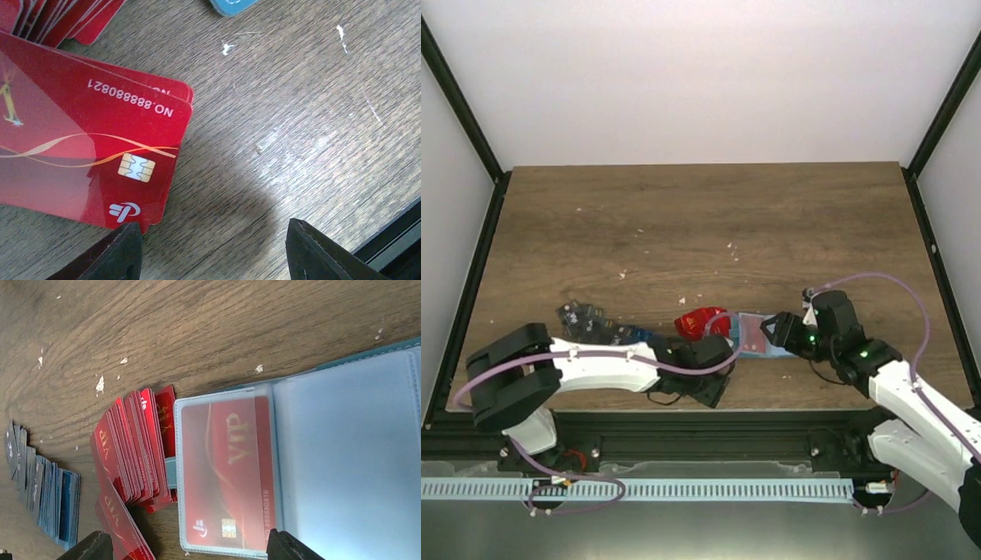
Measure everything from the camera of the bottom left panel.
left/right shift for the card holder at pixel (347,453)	right: 7 centimetres
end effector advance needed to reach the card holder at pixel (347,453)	5 centimetres
